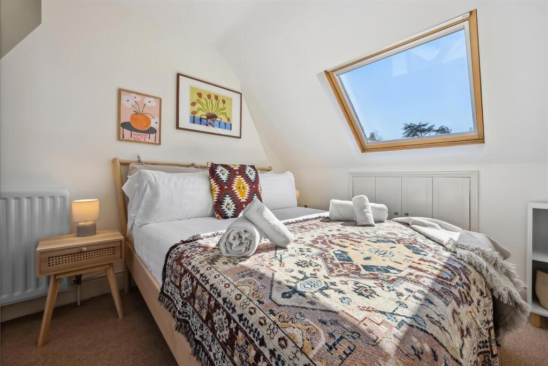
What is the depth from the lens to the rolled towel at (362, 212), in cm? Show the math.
Opposite edges: (358, 195), (366, 226)
Real size parallel to the image plane ≈ 20.1 cm
Size in the image = √((366 − 358)² + (226 − 195)²) = 32 px
Focal length ≈ 210 px
Distance = focal length × real size ÷ size in the image = 210 × 20.1 ÷ 32 = 131.9 cm
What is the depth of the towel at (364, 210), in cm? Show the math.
Opposite edges: (358, 195), (366, 226)
Real size parallel to the image plane ≈ 20.1 cm
Size in the image = √((366 − 358)² + (226 − 195)²) = 32 px
Distance = focal length × real size ÷ size in the image = 210 × 20.1 ÷ 32 = 131.9 cm
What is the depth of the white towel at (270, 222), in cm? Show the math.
Opposite edges: (247, 204), (290, 243)
Real size parallel to the image plane ≈ 24.3 cm
Size in the image = √((290 − 247)² + (243 − 204)²) = 58 px
Distance = focal length × real size ÷ size in the image = 210 × 24.3 ÷ 58 = 88.0 cm
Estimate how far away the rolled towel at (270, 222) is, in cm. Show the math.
Opposite edges: (247, 205), (290, 244)
Real size parallel to the image plane ≈ 24.4 cm
Size in the image = √((290 − 247)² + (244 − 205)²) = 58 px
Distance = focal length × real size ÷ size in the image = 210 × 24.4 ÷ 58 = 88.3 cm
